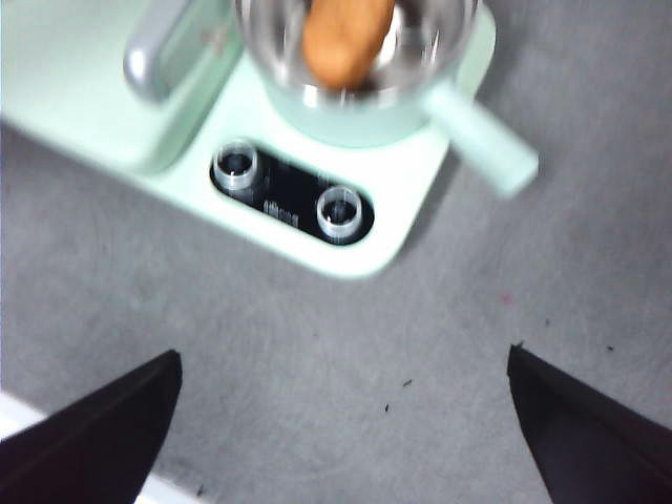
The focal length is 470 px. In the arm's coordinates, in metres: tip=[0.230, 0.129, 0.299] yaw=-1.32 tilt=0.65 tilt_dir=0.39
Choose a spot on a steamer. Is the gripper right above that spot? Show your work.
Steamer: at (362, 105)
Spot straight below the gripper: (375, 375)
Offset right in the image: about -0.003 m
Offset up in the image: about 0.159 m
Image right, in the arm's axes = (cos(yaw), sin(yaw)) = (cos(-1.32), sin(-1.32)) = (0.248, -0.969)
Image up, in the arm's axes = (-sin(yaw), cos(yaw)) = (0.969, 0.248)
Move = offset right * image right + offset up * image up = -0.003 * (0.248, -0.969) + 0.159 * (0.969, 0.248) = (0.153, 0.042) m
New position = tip + move = (0.230, 0.129) + (0.153, 0.042) = (0.383, 0.171) m
Distance to move = sqrt(0.153^2 + 0.042^2) = 0.159 m
Lined up (within 0.02 m)? 0.159 >= 0.02, so no
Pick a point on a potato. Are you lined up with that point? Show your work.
Potato: at (345, 40)
Spot straight below the gripper: (375, 375)
Offset right in the image: about -0.014 m
Offset up in the image: about 0.201 m
Image right, in the arm's axes = (cos(yaw), sin(yaw)) = (cos(-1.32), sin(-1.32)) = (0.248, -0.969)
Image up, in the arm's axes = (-sin(yaw), cos(yaw)) = (0.969, 0.248)
Move = offset right * image right + offset up * image up = -0.014 * (0.248, -0.969) + 0.201 * (0.969, 0.248) = (0.191, 0.063) m
New position = tip + move = (0.230, 0.129) + (0.191, 0.063) = (0.421, 0.192) m
Distance to move = sqrt(0.191^2 + 0.063^2) = 0.201 m
Lined up (within 0.02 m)? 0.201 >= 0.02, so no
